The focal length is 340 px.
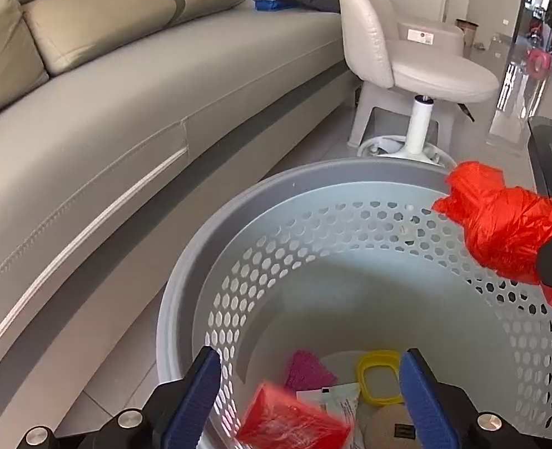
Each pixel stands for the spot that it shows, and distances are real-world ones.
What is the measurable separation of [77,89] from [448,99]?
683 millimetres

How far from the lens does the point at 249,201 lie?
22.7 cm

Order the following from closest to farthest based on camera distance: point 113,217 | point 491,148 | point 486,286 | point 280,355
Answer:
point 486,286 < point 280,355 < point 113,217 < point 491,148

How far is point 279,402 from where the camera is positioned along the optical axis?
0.15 m

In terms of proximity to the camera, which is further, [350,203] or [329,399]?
[329,399]

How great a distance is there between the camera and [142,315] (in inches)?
23.28

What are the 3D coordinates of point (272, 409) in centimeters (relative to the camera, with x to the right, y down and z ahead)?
(-0.3, 8.9, 14.7)

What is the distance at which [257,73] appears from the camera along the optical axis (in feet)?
1.81

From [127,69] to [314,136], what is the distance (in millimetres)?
762

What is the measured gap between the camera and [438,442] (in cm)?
6.5

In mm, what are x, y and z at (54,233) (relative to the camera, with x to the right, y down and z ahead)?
(-231, 2, 300)

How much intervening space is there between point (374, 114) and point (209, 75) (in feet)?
2.75

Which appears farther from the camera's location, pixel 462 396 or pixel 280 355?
pixel 280 355

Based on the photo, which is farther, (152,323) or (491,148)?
(491,148)

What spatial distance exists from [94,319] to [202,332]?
0.33m

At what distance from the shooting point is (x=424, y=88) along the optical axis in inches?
23.19

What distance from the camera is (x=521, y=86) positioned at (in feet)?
7.37

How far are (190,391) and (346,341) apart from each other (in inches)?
12.60

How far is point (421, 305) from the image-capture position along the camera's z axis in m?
0.30

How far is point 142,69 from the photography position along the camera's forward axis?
476 millimetres

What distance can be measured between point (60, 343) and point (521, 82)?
3.53 meters

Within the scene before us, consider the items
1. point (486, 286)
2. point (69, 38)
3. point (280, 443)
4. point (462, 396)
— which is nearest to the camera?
point (462, 396)

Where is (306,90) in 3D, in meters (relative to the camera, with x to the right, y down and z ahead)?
(0.070, -0.341, 0.814)
